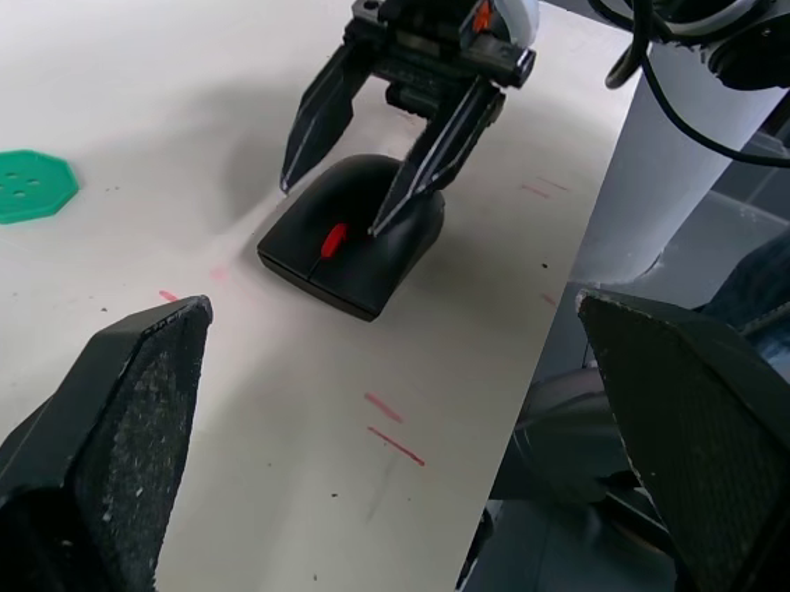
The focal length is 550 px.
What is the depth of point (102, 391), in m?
0.065
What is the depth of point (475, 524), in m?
0.167
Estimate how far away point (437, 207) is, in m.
0.263
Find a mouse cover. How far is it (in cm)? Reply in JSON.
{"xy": [358, 250], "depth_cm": 22.9}
